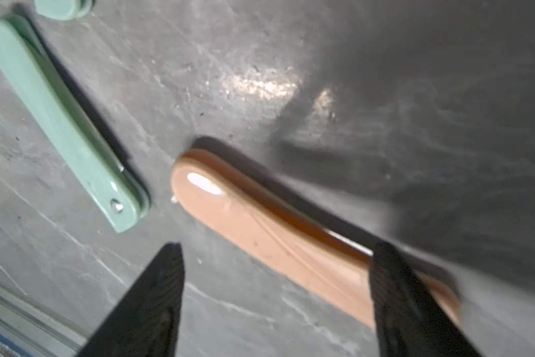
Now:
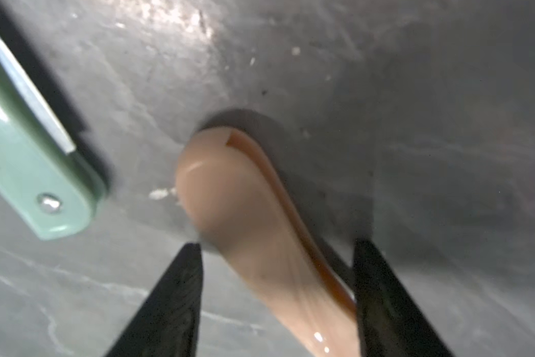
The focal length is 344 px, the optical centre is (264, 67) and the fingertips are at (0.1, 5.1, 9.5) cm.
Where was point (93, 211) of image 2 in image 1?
[140, 211]
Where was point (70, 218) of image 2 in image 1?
[127, 215]
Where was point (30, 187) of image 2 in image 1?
[106, 195]
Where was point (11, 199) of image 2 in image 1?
[99, 204]
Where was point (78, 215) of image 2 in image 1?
[131, 214]
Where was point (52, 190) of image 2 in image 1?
[116, 196]
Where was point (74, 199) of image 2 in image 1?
[127, 202]
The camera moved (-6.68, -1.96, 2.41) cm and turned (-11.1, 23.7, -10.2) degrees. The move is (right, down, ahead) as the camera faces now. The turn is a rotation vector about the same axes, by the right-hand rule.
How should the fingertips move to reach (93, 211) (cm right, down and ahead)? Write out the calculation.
Match in image 1: (140, 211)
Lens distortion: small
With the camera's turn undone = (140, 211) rotated by (11.1, -23.7, 10.2) degrees = (-72, 124)
Shift in x = -72 - 93 = -165 px
Pixels from centre = -72 - 264 = -336 px
Depth = (focal length * move right - pixels from centre * move ahead) / shift = (344 * (-6.68) - (-336) * 2.41) / (-165) = (-2297.92 - (-809.76)) / (-165) = -1488.16 / (-165) = 9.0 cm
Right of the camera ≈ -4.5 cm
Down from the camera ≈ 3.6 cm
Offset = (right, down, depth) - fingertips = (-4.5, 3.6, 9.0) - (0.1, 5.1, 9.5) = (-4.6, -1.5, -0.5) cm
If I closed now, would that point be between the fingertips? maybe
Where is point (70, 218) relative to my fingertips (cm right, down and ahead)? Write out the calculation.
Match in image 1: (127, 215)
Lens distortion: small
With the camera's turn undone = (127, 215) rotated by (11.1, -23.7, 10.2) degrees = (-94, 128)
Shift in x = -94 - 70 = -164 px
Pixels from centre = -94 - 264 = -358 px
Depth = (focal length * move right - pixels from centre * move ahead) / shift = (344 * (-6.68) - (-358) * 2.41) / (-164) = (-2297.92 - (-862.78)) / (-164) = -1435.14 / (-164) = 8.8 cm
Right of the camera ≈ -5.0 cm
Down from the camera ≈ 3.6 cm
Offset = (right, down, depth) - fingertips = (-5.0, 3.6, 8.8) - (0.1, 5.1, 9.5) = (-5.1, -1.5, -0.7) cm
If I closed now, would that point be between the fingertips? no
